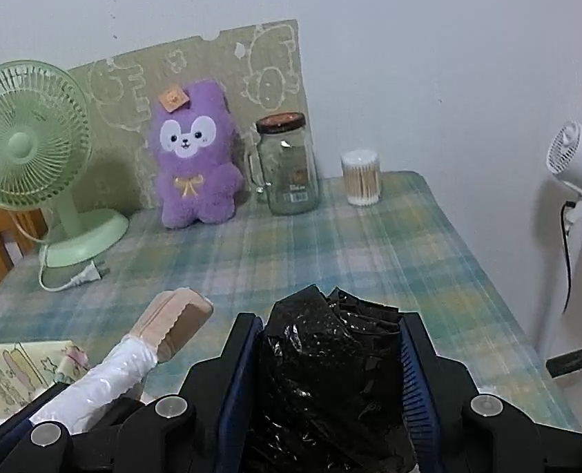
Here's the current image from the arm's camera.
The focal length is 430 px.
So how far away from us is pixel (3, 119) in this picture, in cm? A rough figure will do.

It's roughly 46 centimeters from the lens.

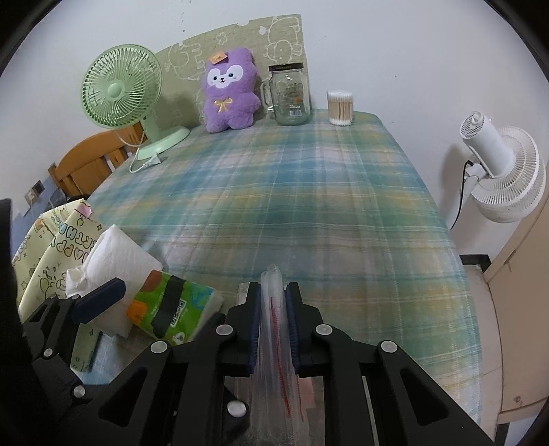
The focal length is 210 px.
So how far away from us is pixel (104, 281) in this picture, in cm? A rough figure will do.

It's roughly 13 centimeters from the lens.

